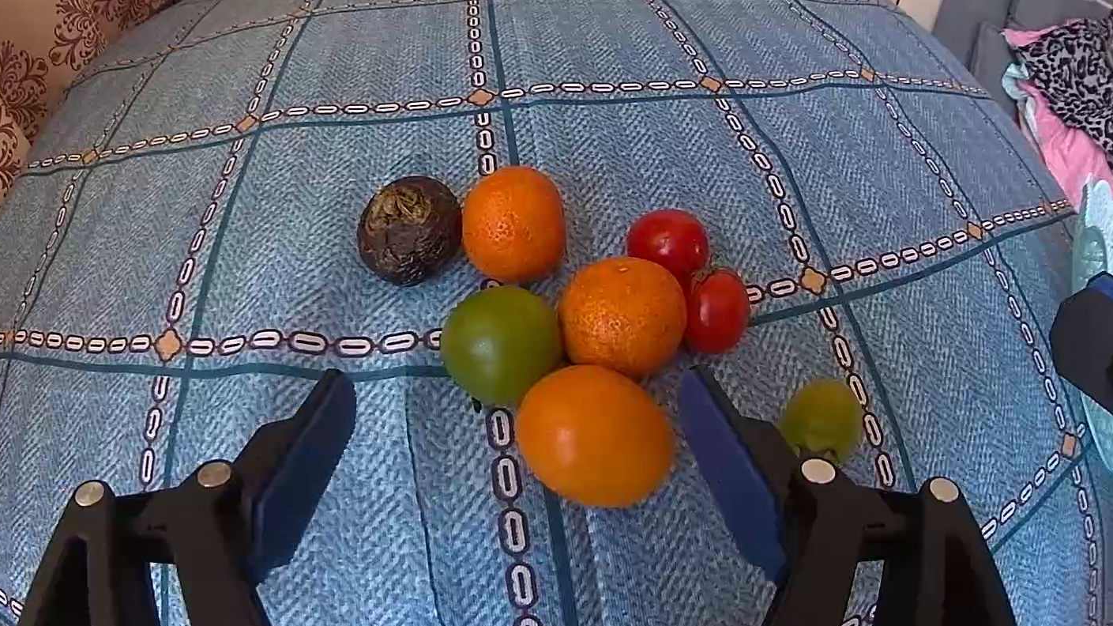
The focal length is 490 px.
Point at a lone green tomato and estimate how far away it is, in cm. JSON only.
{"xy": [823, 419], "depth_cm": 11.3}
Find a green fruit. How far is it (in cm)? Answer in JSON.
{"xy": [501, 346], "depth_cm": 12.9}
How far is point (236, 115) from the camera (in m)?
0.235
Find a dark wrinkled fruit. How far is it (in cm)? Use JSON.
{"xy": [408, 229], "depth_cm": 16.0}
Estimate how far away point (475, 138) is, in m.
0.220
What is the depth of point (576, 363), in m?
0.137
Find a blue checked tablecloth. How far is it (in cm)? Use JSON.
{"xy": [600, 38], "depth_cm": 27.2}
